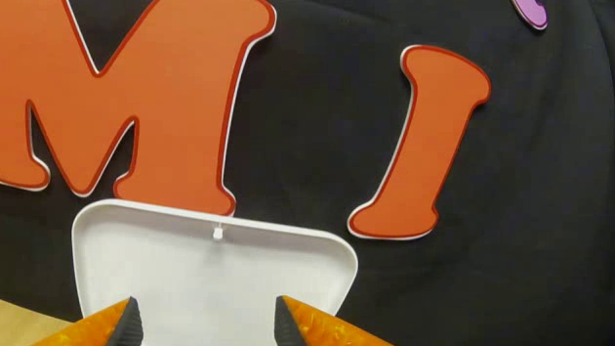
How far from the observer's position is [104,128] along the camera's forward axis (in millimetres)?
266

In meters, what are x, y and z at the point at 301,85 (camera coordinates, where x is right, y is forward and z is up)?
(-0.003, 0.312, 0.101)

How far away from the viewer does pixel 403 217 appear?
416 millimetres

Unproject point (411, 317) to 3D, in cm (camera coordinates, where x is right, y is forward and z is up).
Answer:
(21.9, 51.4, -29.6)

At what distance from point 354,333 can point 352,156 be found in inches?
10.46

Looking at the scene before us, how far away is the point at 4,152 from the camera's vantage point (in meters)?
0.236

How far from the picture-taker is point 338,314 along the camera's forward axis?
1.540 ft

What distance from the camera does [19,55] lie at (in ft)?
0.664

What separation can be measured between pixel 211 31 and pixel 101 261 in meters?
0.248

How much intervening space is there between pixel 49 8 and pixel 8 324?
2.016ft

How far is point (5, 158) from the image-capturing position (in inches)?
9.41

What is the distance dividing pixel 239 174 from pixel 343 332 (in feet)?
0.806

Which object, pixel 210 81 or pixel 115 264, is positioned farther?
pixel 210 81

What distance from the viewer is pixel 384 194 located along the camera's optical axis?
1.285 feet

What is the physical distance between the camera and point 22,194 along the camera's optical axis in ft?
0.865

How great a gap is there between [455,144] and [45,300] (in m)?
0.677

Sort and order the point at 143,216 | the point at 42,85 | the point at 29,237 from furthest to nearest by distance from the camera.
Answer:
the point at 29,237
the point at 42,85
the point at 143,216

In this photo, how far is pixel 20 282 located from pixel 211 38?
506mm

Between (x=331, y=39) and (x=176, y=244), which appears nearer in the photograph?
(x=176, y=244)

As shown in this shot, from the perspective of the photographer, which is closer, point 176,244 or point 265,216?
point 176,244

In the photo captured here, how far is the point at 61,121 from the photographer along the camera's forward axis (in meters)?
0.248

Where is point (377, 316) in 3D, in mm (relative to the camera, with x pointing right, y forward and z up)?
(142, 495, -277)

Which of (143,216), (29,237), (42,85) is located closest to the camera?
(143,216)
